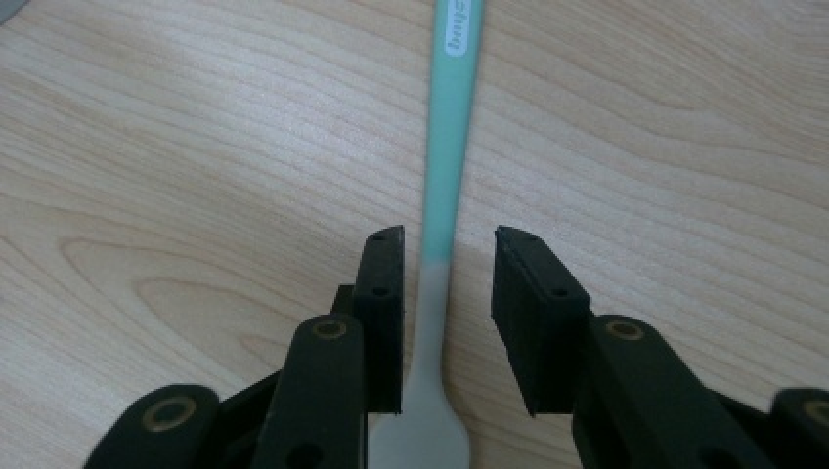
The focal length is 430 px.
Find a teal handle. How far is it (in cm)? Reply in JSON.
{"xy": [456, 92], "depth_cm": 13.5}
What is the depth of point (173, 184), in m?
0.139
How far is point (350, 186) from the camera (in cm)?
13.8
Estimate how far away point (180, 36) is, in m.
0.141
